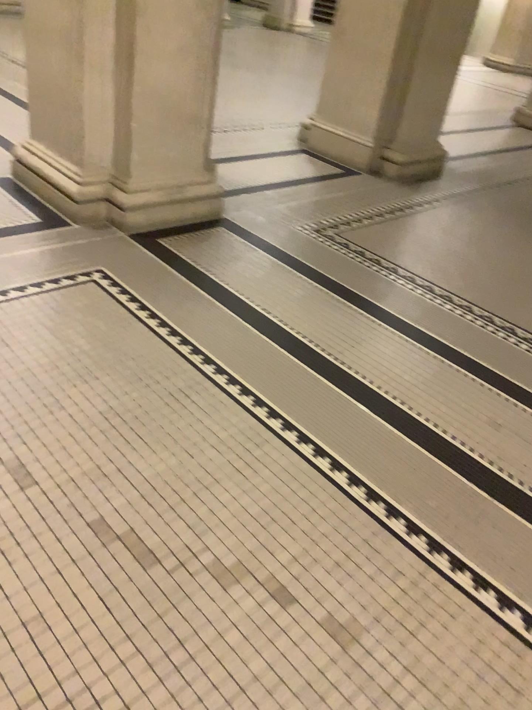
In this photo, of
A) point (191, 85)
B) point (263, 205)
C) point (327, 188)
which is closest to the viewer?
point (191, 85)

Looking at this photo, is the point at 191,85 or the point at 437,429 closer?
the point at 437,429

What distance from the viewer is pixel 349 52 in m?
4.81

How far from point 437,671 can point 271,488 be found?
2.25ft

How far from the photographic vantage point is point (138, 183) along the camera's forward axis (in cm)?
329

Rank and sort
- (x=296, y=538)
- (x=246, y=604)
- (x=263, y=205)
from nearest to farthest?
(x=246, y=604) → (x=296, y=538) → (x=263, y=205)

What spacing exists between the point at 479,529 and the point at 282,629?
75cm

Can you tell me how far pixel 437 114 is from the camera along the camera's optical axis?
491 cm

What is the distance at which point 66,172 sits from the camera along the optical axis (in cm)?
340

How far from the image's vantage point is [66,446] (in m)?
1.89

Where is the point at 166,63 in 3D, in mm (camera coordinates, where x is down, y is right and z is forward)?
(-1472, -513, 3061)

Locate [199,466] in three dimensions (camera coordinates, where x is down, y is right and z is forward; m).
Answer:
(0.39, -0.21, 1.92)

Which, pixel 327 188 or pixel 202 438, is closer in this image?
pixel 202 438

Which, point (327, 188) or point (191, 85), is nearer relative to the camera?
point (191, 85)

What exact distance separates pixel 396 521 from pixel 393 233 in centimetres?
255

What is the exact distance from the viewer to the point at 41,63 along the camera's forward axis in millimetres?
3279

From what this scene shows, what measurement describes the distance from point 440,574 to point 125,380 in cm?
128

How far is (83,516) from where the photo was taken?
1685mm

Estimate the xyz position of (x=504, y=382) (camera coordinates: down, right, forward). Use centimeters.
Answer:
(16, 105, 259)

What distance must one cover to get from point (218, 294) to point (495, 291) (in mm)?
1667

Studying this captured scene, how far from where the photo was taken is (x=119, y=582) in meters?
1.53

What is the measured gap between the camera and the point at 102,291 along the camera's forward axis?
2746 millimetres

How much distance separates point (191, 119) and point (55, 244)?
1048 mm
